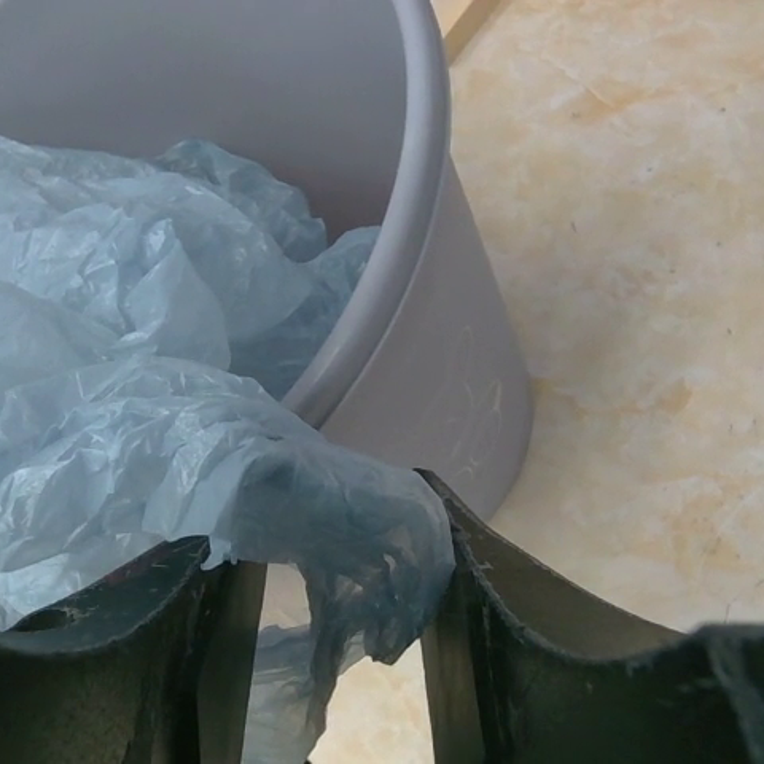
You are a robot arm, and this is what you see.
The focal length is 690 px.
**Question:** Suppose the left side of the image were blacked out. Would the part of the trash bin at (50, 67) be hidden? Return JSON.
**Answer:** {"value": "yes"}

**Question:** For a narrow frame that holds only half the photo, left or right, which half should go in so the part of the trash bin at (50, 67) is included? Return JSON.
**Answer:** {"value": "left"}

